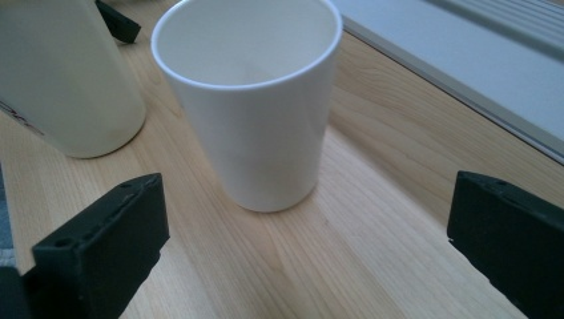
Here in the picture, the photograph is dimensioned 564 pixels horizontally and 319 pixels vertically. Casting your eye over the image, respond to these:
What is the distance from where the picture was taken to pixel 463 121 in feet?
0.69

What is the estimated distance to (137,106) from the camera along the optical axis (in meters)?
0.21

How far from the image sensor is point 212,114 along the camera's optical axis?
4.11 inches

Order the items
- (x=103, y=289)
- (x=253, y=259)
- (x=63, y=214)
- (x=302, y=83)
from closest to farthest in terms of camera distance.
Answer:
(x=103, y=289) < (x=302, y=83) < (x=253, y=259) < (x=63, y=214)

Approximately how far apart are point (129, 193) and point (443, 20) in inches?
11.48

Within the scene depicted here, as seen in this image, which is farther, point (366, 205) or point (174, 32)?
point (366, 205)

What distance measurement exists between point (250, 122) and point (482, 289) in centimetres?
14.5

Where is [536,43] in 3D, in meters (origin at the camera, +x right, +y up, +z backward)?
(0.205, 0.093, -0.231)

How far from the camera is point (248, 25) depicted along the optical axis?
13.8 cm

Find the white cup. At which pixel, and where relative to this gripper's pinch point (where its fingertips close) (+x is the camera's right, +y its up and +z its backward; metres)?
(253, 113), offset (-0.019, 0.023, 0.010)

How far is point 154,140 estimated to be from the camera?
21.2cm

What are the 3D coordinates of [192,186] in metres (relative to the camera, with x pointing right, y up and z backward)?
(-0.058, -0.018, -0.188)

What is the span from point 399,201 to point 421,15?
188 mm

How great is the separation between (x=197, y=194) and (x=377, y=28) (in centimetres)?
20.7

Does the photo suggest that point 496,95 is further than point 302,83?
Yes

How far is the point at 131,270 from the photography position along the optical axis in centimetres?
6.7

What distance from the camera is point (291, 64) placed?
0.492 ft

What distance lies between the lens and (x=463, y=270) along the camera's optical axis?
0.15 meters
